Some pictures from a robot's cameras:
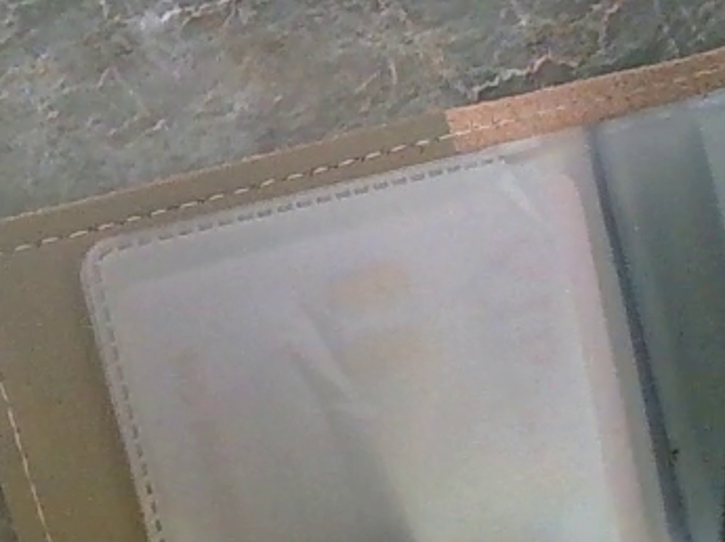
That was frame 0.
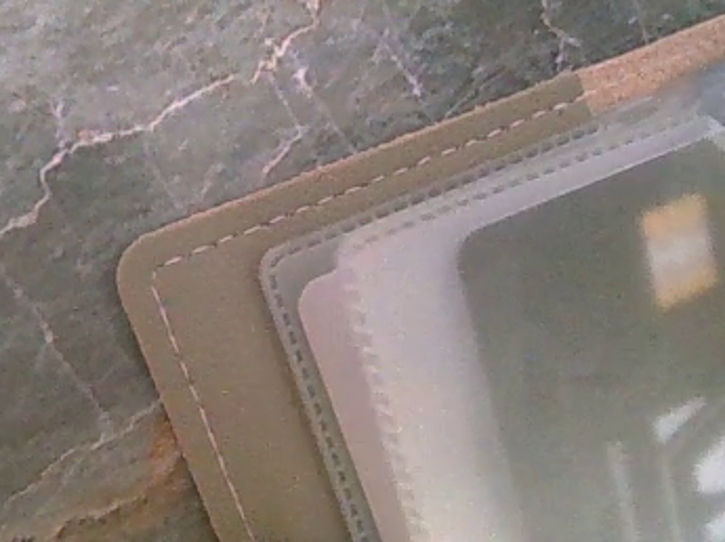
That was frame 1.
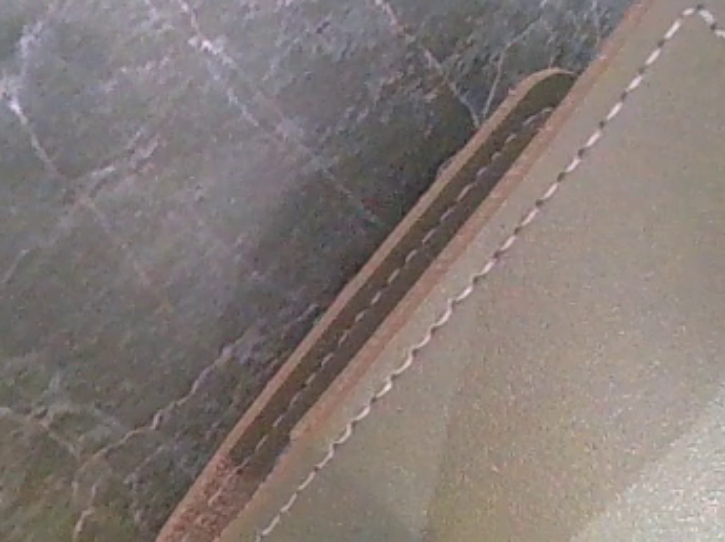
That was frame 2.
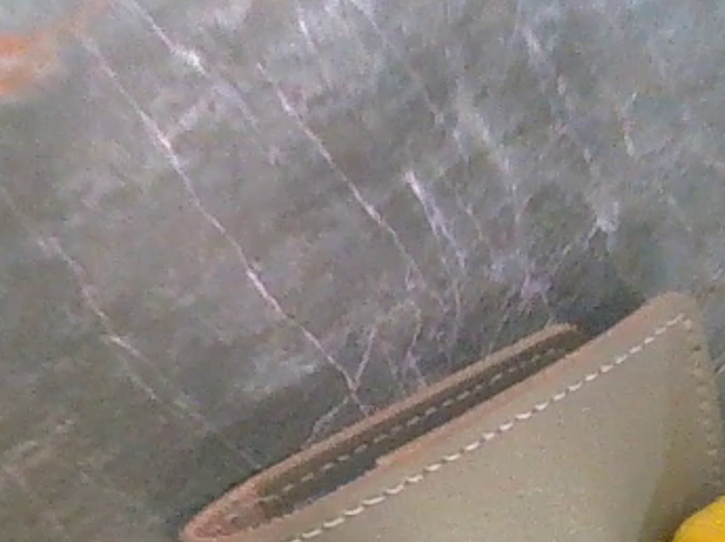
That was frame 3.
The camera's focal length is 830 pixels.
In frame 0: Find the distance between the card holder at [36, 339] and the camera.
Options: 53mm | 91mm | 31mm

91mm

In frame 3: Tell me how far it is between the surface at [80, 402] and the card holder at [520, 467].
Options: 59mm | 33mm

59mm

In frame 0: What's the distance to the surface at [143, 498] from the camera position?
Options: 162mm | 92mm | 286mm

92mm

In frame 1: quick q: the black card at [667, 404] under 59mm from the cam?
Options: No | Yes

No

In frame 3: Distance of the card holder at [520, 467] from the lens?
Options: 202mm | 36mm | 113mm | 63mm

113mm

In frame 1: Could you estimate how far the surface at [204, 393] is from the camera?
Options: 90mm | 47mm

90mm

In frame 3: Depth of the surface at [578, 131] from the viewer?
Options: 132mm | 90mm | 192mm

132mm

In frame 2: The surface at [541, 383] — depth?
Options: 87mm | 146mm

87mm

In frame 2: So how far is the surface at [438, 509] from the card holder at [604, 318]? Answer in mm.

26mm.

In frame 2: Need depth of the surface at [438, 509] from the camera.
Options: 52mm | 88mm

88mm

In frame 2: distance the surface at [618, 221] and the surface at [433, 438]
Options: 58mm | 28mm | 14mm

28mm

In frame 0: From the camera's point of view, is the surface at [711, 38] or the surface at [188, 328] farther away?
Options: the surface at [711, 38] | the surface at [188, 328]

the surface at [711, 38]

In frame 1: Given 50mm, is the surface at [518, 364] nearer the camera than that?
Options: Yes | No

No

